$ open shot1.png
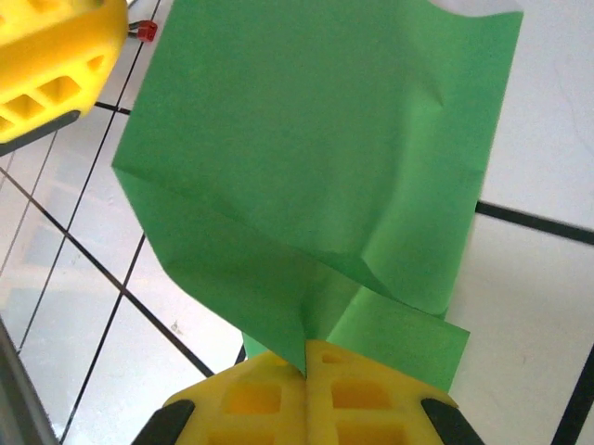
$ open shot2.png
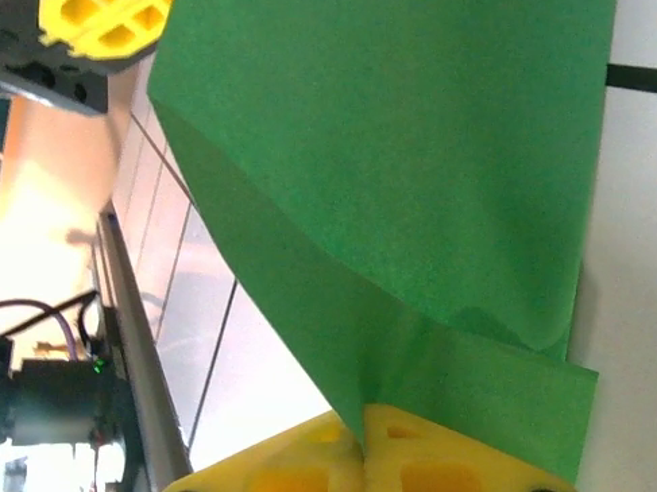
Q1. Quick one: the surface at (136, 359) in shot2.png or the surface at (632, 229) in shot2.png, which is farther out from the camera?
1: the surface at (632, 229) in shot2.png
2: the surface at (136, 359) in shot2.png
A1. 2

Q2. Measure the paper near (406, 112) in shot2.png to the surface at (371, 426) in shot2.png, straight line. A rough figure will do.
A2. 2 in.

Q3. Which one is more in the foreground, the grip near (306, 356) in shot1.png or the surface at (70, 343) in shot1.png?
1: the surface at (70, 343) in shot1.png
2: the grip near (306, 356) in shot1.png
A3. 2

